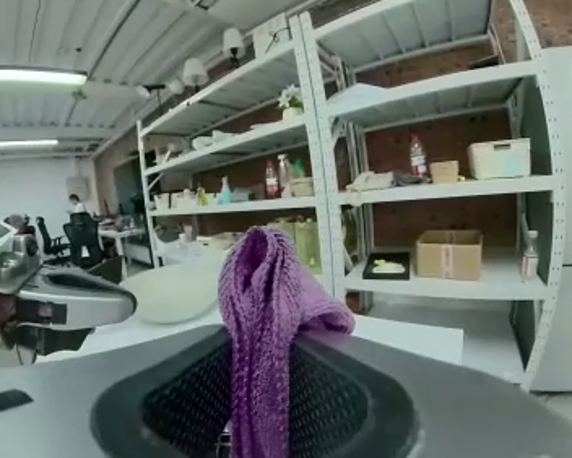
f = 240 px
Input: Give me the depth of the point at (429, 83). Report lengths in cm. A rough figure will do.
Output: Estimated at 83 cm.
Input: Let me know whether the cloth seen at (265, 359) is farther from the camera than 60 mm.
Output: Yes
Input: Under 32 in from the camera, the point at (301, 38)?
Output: No
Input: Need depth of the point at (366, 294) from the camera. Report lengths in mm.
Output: Roughly 1723 mm from the viewpoint.
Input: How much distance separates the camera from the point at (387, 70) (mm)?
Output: Estimated at 1444 mm.
